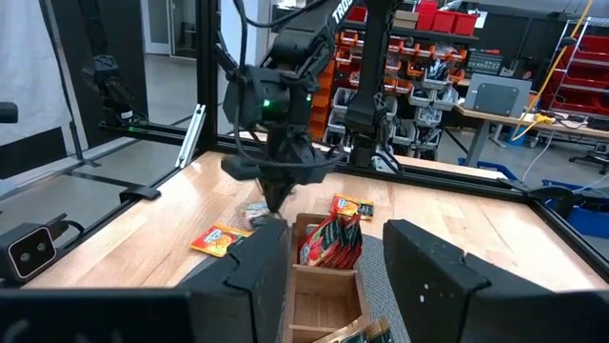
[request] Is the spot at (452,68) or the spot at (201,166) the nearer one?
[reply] the spot at (201,166)
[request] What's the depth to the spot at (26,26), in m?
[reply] 1.95 m
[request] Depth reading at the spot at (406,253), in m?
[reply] 0.08 m
